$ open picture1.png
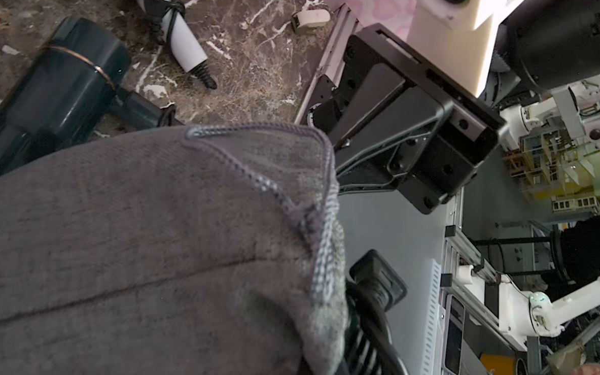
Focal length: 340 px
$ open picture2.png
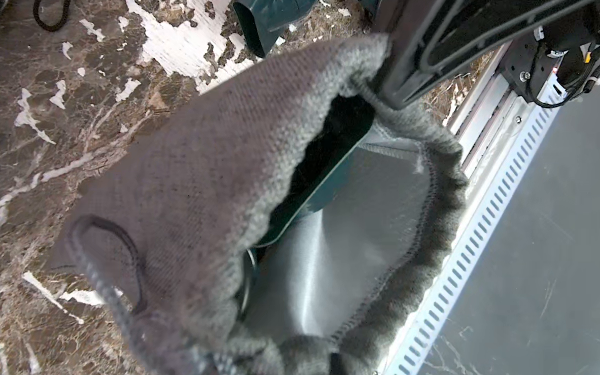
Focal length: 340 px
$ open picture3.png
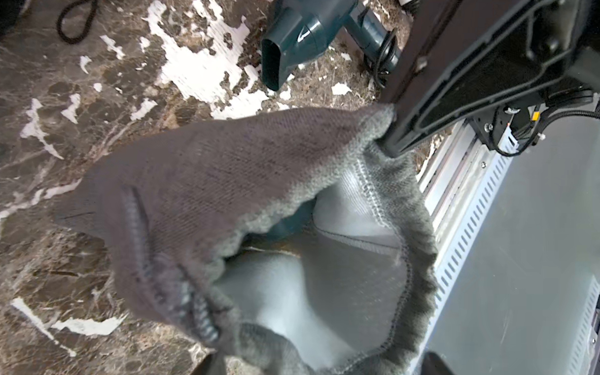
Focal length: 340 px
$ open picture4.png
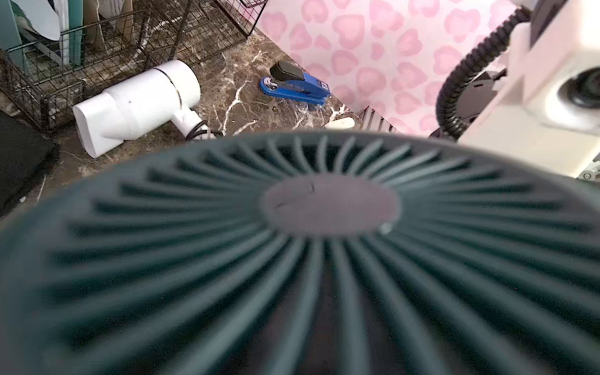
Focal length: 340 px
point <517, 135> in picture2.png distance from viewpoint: 438 millimetres
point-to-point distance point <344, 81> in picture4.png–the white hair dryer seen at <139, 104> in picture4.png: 507 millimetres
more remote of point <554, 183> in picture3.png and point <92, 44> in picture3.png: point <554, 183> in picture3.png
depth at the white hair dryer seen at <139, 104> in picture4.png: 435 millimetres
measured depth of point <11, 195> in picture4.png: 377 millimetres
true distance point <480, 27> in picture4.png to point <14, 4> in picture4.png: 703 millimetres
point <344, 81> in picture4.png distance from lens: 812 millimetres
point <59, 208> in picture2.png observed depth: 281 millimetres
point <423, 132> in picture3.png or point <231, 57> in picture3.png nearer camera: point <423, 132> in picture3.png
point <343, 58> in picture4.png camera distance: 773 millimetres
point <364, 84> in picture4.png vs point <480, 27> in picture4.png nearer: point <480, 27> in picture4.png
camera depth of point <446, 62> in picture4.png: 699 millimetres
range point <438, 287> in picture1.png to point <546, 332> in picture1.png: 382 millimetres
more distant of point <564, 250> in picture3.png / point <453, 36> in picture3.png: point <564, 250> in picture3.png
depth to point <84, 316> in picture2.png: 287 millimetres
